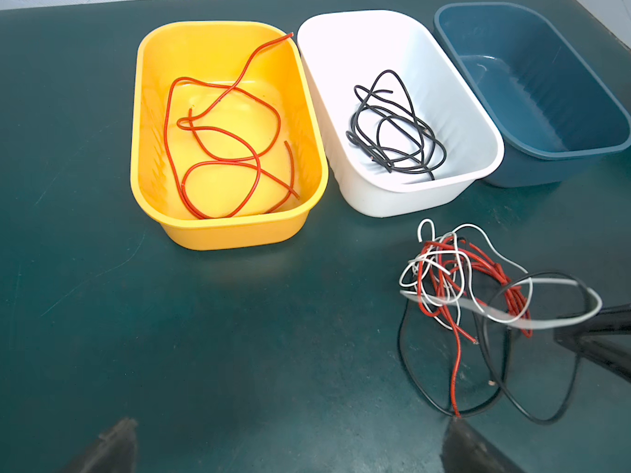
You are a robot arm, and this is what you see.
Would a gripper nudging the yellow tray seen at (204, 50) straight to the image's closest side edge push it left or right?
left

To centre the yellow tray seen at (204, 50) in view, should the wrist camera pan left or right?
left

